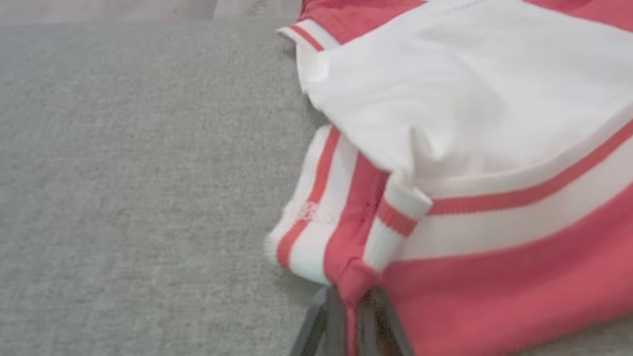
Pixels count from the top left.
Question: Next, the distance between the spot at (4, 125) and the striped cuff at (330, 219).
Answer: About 0.126 m, straight-line.

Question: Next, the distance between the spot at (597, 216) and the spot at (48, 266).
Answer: About 0.131 m, straight-line.

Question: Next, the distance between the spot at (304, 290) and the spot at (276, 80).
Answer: About 0.109 m, straight-line.

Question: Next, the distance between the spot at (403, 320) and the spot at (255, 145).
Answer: About 0.080 m, straight-line.

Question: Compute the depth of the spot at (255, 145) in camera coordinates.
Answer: Looks like 0.156 m.

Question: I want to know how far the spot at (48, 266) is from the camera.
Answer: Approximately 0.115 m.

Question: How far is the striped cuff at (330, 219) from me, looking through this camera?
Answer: Around 0.114 m.

